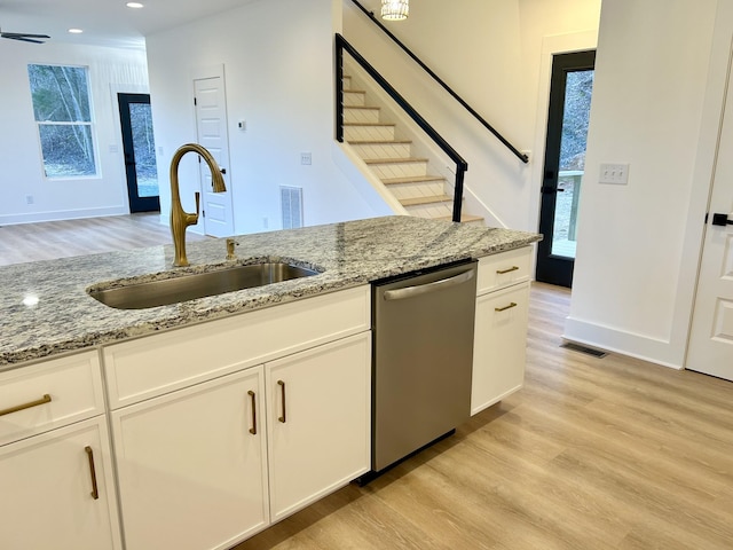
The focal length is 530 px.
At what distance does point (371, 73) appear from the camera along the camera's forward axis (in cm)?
442

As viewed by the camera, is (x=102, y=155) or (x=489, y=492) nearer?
(x=489, y=492)

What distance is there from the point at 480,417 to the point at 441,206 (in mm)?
2809

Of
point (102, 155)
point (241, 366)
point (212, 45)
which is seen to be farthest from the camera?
point (102, 155)

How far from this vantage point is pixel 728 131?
2863 mm

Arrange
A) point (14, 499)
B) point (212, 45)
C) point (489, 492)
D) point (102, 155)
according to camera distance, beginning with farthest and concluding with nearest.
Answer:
point (102, 155) > point (212, 45) > point (489, 492) > point (14, 499)

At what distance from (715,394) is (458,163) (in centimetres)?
209

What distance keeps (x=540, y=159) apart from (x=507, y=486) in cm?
343

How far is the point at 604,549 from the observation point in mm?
1787

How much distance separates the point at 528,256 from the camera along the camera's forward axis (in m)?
2.51

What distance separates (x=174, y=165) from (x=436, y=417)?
4.71 ft

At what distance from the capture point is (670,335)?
3.22 meters

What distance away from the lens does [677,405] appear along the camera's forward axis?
2783mm

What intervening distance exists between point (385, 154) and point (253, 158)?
5.24 ft

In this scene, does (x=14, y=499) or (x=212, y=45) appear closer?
(x=14, y=499)

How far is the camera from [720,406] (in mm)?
2770

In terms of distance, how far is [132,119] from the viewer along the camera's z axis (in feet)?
29.4

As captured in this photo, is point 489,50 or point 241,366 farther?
point 489,50

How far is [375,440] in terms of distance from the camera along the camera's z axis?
2.00 metres

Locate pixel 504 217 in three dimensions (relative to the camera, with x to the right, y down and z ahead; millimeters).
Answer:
(1331, -558, 5137)

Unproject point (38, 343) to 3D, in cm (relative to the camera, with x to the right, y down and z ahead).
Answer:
(-72, 15, 117)

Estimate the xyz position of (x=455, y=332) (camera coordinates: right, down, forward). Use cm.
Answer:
(37, 24, 221)

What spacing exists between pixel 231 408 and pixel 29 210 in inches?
325
